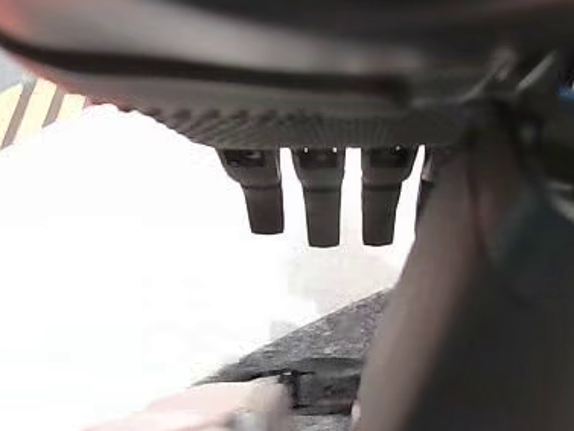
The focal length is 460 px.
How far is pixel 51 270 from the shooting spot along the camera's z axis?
646 millimetres

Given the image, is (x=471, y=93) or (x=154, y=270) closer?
(x=471, y=93)

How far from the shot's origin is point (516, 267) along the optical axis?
61mm

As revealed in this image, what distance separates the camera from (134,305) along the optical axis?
0.62 meters

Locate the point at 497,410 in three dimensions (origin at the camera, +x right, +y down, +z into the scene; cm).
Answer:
(3.5, 3.2, 6.9)

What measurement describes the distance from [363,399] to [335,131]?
0.211 ft

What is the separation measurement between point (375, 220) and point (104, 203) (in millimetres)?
573

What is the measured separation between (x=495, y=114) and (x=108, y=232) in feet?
2.13

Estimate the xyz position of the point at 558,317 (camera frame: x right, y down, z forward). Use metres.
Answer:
(0.039, 0.014, 0.059)

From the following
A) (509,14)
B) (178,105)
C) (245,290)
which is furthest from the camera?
(245,290)

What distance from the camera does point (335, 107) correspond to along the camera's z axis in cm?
6.7

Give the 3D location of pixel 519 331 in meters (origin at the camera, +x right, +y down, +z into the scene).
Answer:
(0.035, 0.017, 0.063)

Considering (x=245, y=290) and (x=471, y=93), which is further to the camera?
(x=245, y=290)

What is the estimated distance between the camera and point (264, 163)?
154 mm

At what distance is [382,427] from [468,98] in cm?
6.4

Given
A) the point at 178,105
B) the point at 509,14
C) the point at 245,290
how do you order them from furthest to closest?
the point at 245,290, the point at 178,105, the point at 509,14

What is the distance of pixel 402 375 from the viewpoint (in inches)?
3.34

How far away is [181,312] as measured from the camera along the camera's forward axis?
2.029 ft

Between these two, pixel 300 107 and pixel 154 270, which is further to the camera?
pixel 154 270

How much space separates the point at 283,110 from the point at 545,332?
51 millimetres

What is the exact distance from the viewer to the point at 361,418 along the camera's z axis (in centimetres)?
10.0

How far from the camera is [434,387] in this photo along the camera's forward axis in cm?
7.5
